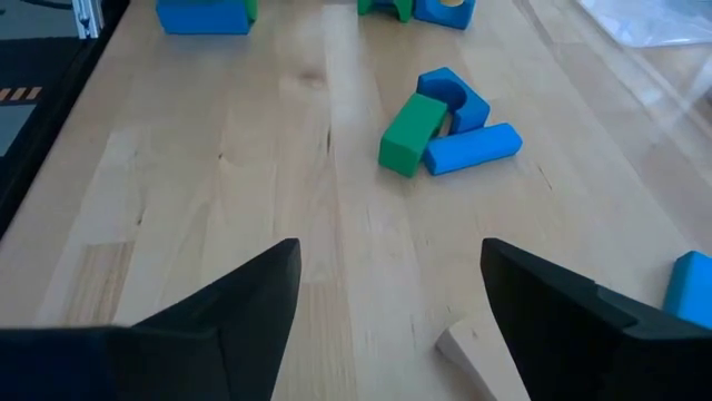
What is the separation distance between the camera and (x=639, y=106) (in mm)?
329

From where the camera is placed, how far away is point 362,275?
0.756 feet

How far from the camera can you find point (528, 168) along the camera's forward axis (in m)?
0.28

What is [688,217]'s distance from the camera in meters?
0.26

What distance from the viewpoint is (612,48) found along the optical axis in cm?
38.3

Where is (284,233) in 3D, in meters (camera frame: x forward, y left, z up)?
(0.248, 0.049, -0.023)

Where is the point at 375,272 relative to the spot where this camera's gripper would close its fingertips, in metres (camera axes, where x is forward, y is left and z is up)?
(0.122, -0.002, -0.028)

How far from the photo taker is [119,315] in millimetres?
214

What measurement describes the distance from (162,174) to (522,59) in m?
0.36

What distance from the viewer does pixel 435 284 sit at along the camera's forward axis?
8.95 inches

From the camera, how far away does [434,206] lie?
0.26 m

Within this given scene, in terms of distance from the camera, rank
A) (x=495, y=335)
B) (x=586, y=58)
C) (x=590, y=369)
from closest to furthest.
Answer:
(x=590, y=369)
(x=495, y=335)
(x=586, y=58)

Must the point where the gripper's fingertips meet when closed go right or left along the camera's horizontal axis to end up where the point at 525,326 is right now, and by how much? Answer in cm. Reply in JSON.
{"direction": "right", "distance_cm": 2.9}

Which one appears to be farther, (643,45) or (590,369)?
(643,45)

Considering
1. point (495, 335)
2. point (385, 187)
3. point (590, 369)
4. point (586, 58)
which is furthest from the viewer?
point (586, 58)

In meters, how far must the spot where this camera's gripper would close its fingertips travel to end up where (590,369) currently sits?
0.06

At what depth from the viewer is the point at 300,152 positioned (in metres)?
0.29

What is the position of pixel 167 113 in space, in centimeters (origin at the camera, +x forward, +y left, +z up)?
(32.0, 16.8, 7.7)

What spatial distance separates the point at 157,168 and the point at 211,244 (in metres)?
0.09

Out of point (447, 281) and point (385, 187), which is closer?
point (447, 281)

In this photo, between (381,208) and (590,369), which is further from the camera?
(381,208)

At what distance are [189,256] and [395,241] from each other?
0.450 feet

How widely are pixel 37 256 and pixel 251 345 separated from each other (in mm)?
253

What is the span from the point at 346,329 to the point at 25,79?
1.283 feet

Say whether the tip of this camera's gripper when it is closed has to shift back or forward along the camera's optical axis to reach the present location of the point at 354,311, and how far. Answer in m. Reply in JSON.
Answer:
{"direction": "forward", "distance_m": 0.108}

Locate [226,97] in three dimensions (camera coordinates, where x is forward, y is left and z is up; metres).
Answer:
(0.333, 0.120, 0.095)

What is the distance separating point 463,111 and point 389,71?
109mm
